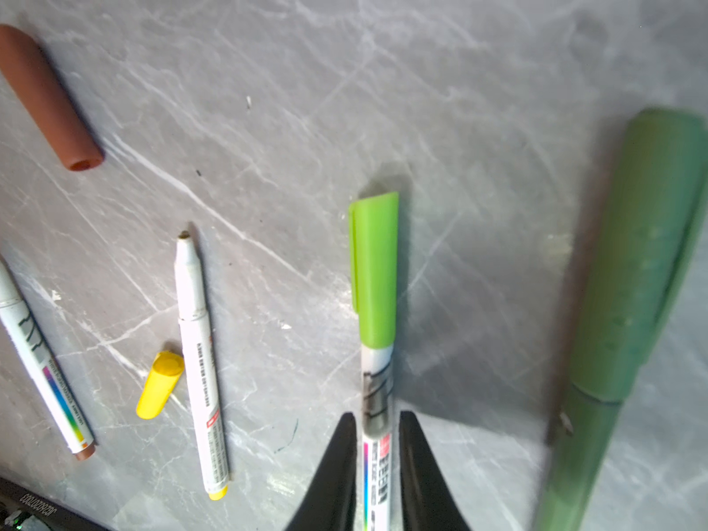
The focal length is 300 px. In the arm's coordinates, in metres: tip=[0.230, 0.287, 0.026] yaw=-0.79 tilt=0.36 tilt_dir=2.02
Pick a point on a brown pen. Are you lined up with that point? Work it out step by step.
Brown pen: pixel (31, 344)
Going straight down, the gripper lands at: (376, 422)
Error right in the picture ≈ -0.198 m
Error up in the picture ≈ -0.018 m (measured parallel to the ground, though from here the point appears above the landing spot)
Picture right, in the arm's axes = (cos(yaw), sin(yaw)) = (cos(-0.79), sin(-0.79)) = (0.704, -0.710)
Picture up, in the arm's axes = (-sin(yaw), cos(yaw)) = (0.710, 0.704)
Move = error right * picture right + error up * picture up = -0.198 * (0.704, -0.710) + (-0.018) * (0.710, 0.704) = (-0.152, 0.128) m
New position = tip + move = (0.230, 0.287) + (-0.152, 0.128) = (0.078, 0.415) m
Distance to move = sqrt((-0.152)^2 + 0.128^2) = 0.199 m
Lined up (within 0.02 m)? 0.199 >= 0.02, so no
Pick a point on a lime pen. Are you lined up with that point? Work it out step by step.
Lime pen: pixel (376, 367)
Going straight down, the gripper lands at: (376, 422)
Error right in the picture ≈ 0.001 m
Error up in the picture ≈ 0.019 m
Picture right, in the arm's axes = (cos(yaw), sin(yaw)) = (cos(-0.79), sin(-0.79)) = (0.704, -0.710)
Picture up, in the arm's axes = (-sin(yaw), cos(yaw)) = (0.710, 0.704)
Move = error right * picture right + error up * picture up = 0.001 * (0.704, -0.710) + 0.019 * (0.710, 0.704) = (0.014, 0.013) m
New position = tip + move = (0.230, 0.287) + (0.014, 0.013) = (0.244, 0.300) m
Distance to move = sqrt(0.014^2 + 0.013^2) = 0.019 m
Lined up (within 0.02 m)? 0.019 < 0.02, so yes
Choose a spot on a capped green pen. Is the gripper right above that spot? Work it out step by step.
Capped green pen: pixel (638, 299)
Going straight down, the gripper lands at: (376, 422)
Error right in the picture ≈ 0.058 m
Error up in the picture ≈ 0.050 m
Picture right, in the arm's axes = (cos(yaw), sin(yaw)) = (cos(-0.79), sin(-0.79)) = (0.704, -0.710)
Picture up, in the arm's axes = (-sin(yaw), cos(yaw)) = (0.710, 0.704)
Move = error right * picture right + error up * picture up = 0.058 * (0.704, -0.710) + 0.050 * (0.710, 0.704) = (0.076, -0.006) m
New position = tip + move = (0.230, 0.287) + (0.076, -0.006) = (0.306, 0.281) m
Distance to move = sqrt(0.076^2 + (-0.006)^2) = 0.076 m
Lined up (within 0.02 m)? 0.076 >= 0.02, so no
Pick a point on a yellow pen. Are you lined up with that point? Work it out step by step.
Yellow pen: pixel (199, 359)
Going straight down, the gripper lands at: (376, 422)
Error right in the picture ≈ -0.074 m
Error up in the picture ≈ 0.003 m
Picture right, in the arm's axes = (cos(yaw), sin(yaw)) = (cos(-0.79), sin(-0.79)) = (0.704, -0.710)
Picture up, in the arm's axes = (-sin(yaw), cos(yaw)) = (0.710, 0.704)
Move = error right * picture right + error up * picture up = -0.074 * (0.704, -0.710) + 0.003 * (0.710, 0.704) = (-0.050, 0.055) m
New position = tip + move = (0.230, 0.287) + (-0.050, 0.055) = (0.180, 0.342) m
Distance to move = sqrt((-0.050)^2 + 0.055^2) = 0.074 m
Lined up (within 0.02 m)? 0.074 >= 0.02, so no
